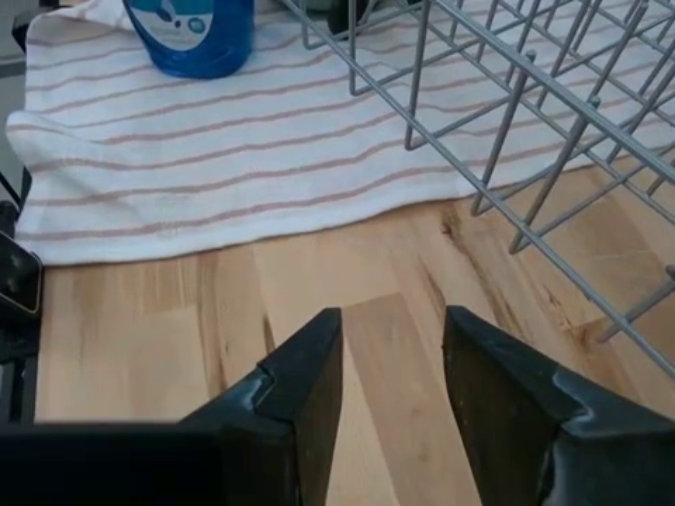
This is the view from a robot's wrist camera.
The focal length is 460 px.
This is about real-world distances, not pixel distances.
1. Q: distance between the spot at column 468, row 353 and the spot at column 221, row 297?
Best guess: 24 cm.
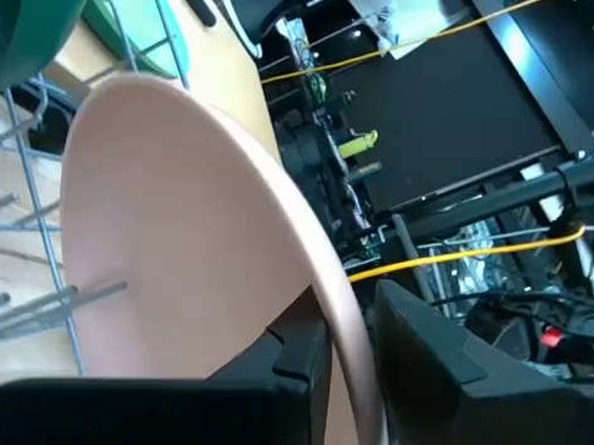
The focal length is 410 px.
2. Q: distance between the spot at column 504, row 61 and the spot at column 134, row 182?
Best guess: 362 cm.
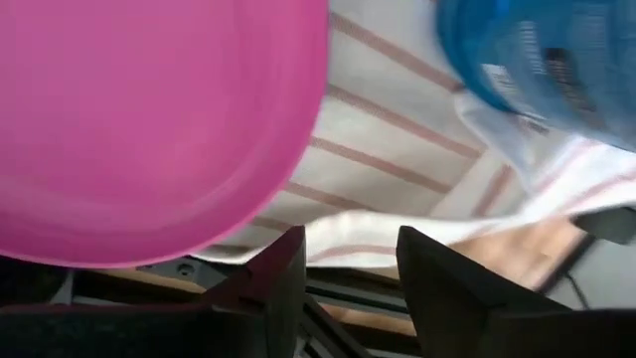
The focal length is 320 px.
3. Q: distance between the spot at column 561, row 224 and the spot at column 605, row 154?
Best guess: 7 cm.
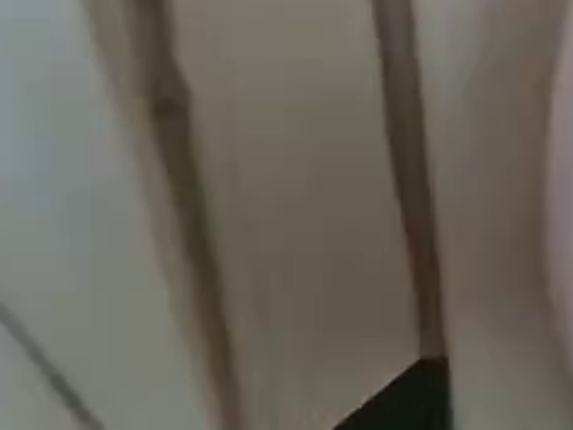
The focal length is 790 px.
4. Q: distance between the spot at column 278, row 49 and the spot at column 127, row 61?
Best guess: 2 cm.
